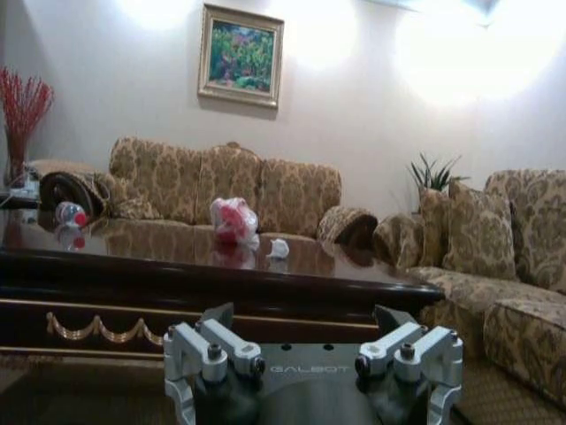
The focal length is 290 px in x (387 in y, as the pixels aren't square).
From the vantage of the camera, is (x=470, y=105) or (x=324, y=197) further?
(x=470, y=105)

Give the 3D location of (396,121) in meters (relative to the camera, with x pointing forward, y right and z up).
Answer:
(3.090, 1.189, 0.761)

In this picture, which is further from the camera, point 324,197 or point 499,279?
point 324,197

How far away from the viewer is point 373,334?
864mm

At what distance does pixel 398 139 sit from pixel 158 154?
2.412 metres

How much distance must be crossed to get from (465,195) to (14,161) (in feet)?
11.451

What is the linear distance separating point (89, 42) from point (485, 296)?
3.428 m

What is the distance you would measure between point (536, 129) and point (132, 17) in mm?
3744

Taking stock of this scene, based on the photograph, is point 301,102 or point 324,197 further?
point 301,102

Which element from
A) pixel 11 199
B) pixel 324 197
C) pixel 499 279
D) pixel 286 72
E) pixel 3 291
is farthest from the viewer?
pixel 286 72

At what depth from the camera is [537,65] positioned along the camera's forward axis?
99.67 inches

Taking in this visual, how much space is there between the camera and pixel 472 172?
313.4cm

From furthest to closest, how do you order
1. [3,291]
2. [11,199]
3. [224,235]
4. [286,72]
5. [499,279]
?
[286,72]
[11,199]
[499,279]
[224,235]
[3,291]

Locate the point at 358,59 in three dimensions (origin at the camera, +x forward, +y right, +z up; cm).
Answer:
(301.6, 76.1, 123.1)

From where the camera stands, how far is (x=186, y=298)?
0.793 m

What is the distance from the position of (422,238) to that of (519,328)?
2.649ft

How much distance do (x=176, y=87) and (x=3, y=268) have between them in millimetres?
2368

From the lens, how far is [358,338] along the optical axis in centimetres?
86.2

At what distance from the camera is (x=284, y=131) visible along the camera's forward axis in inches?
115.99

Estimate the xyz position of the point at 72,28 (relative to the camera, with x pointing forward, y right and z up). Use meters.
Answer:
(2.679, -2.009, 1.314)

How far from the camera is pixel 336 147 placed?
118.73 inches

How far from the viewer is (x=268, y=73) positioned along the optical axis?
2.894m

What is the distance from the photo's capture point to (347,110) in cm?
301.7
